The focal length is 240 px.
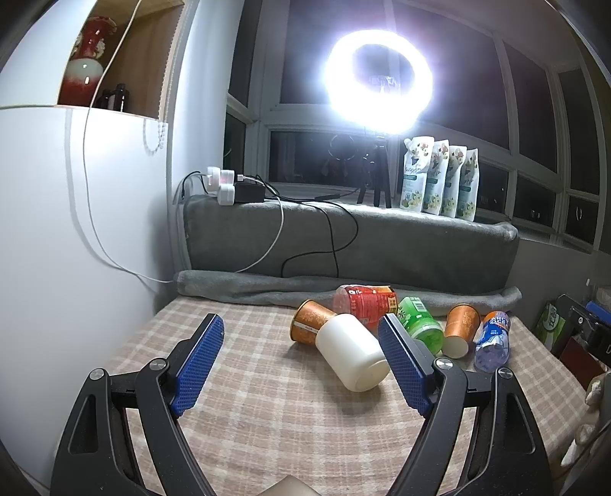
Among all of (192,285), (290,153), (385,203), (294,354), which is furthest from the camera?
(290,153)

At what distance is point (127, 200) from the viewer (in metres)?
0.340

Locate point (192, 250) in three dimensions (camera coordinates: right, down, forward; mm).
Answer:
(-247, -8, 493)

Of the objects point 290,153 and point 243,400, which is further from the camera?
point 290,153

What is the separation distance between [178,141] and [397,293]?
58.8 centimetres

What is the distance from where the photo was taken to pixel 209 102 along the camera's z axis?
54.7 centimetres

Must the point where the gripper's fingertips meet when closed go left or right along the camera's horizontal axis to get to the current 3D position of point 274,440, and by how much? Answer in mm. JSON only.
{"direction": "left", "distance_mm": 28}

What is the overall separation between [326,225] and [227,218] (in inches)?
7.98

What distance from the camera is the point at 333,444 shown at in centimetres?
18.6

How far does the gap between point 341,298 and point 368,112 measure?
409 mm

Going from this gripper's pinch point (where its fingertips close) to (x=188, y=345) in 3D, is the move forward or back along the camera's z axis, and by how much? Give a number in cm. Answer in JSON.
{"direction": "back", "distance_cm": 4.6}

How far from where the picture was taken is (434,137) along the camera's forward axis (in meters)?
1.005

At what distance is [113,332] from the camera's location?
1.012 ft

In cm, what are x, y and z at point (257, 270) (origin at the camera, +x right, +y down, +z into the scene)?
(-9.3, 3.5, 49.3)

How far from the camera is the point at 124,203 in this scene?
1.091 feet

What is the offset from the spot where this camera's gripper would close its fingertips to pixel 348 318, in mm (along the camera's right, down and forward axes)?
(64, 52, 177)

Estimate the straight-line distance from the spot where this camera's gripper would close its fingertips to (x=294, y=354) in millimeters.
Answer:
231

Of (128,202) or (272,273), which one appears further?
(272,273)

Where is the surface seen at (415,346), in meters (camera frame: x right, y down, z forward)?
(0.047, 0.038, 0.083)

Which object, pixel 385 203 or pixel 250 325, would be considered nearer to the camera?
pixel 250 325

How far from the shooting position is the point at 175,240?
493 millimetres

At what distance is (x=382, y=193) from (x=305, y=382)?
0.448 meters

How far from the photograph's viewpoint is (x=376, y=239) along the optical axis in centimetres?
44.4

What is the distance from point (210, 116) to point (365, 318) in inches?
26.32

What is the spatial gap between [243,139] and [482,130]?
1.385 meters

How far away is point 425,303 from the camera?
1.356 feet

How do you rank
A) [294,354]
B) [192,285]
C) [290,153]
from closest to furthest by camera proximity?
[294,354] → [192,285] → [290,153]
